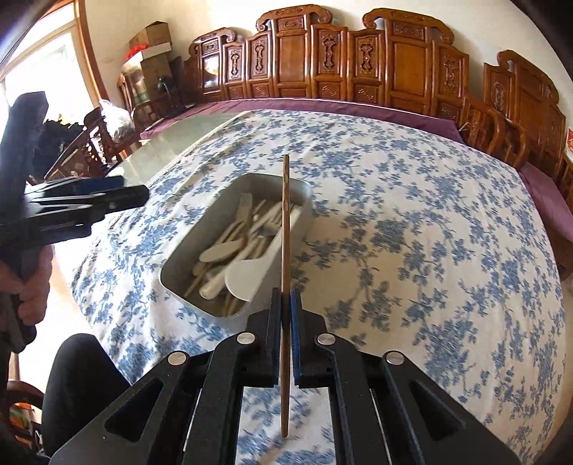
Who is nearer to the camera, the wooden chopstick @ (285, 215) or the tray @ (179, 267)?
Looks like the wooden chopstick.
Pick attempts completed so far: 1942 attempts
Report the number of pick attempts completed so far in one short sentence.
So far, 1942 attempts have been completed.
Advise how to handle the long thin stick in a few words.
Grip gently and avoid bending it.
For this image, determine the depth of point (293, 112). A rough figure will do.
Somewhere near 65cm.
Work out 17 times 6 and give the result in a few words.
One hundred and two
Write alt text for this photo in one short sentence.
A gripper holds a thin stick above a floral-covered table with a grey bin of utensils.
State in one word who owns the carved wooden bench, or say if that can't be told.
Unknown
